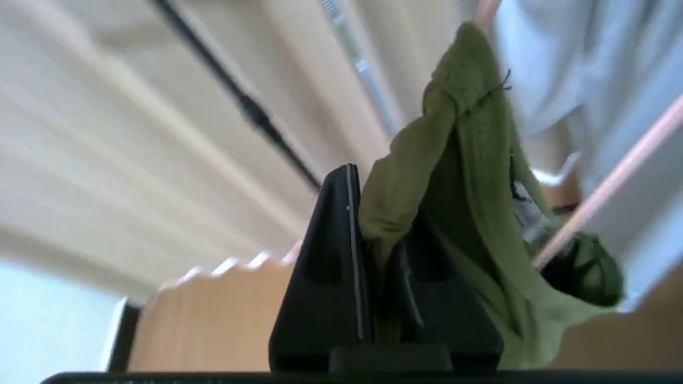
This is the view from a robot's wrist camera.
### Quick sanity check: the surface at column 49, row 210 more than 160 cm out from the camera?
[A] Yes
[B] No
B

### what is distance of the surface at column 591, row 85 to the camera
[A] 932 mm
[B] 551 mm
B

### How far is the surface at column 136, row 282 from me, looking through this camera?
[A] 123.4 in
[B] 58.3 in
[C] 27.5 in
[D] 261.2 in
B

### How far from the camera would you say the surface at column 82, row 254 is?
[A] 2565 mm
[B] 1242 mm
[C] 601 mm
B

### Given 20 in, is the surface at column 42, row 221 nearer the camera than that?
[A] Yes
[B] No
B

